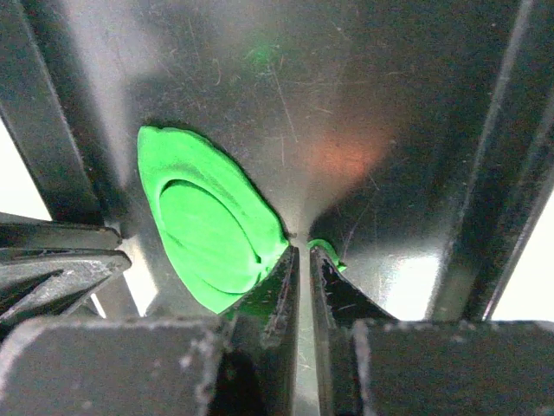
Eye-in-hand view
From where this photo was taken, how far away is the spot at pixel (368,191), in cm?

It's 12.1 cm away.

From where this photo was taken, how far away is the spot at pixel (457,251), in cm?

It's 11.1 cm away.

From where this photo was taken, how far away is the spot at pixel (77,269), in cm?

It's 21.9 cm away.

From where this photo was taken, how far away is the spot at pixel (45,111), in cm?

It's 21.0 cm away.

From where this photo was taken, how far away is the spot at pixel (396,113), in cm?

It's 10.1 cm away.

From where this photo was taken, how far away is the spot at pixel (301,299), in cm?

It's 17.0 cm away.

